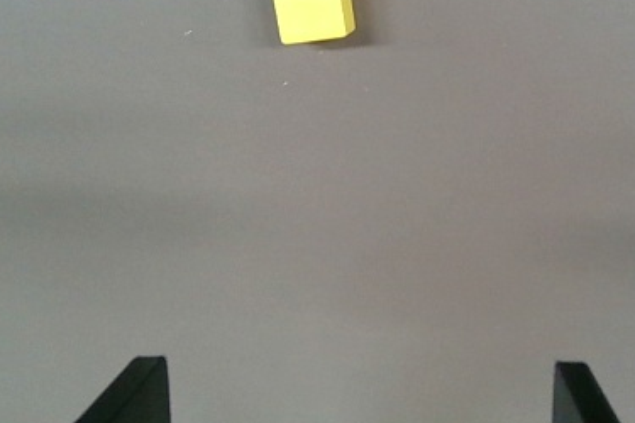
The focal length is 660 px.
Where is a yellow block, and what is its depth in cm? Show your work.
Position in the image: (314, 5)
Endpoints: (276, 12), (352, 1)
Size in pixels = √((352 − 276)² + (12 − 1)²) = 77 px
True size ≈ 5.6 cm
Depth = focal length × true size ÷ size in pixels = 660 × 5.6 ÷ 77 = 48.0 cm
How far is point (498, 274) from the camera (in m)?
0.575
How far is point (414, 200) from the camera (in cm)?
56.3
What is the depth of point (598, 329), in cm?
58.1
